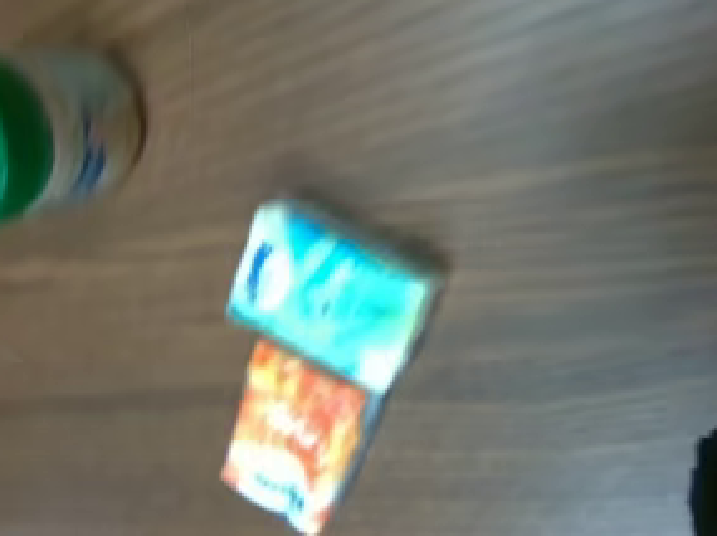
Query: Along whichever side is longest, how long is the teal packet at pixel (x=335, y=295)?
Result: about 7.5 centimeters
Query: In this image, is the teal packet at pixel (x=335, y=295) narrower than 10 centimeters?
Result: yes
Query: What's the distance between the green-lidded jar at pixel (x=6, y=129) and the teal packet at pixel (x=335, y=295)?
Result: about 13.3 centimeters
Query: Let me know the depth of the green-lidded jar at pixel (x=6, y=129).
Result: about 28.6 centimeters
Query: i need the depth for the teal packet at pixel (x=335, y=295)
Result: about 30.9 centimeters
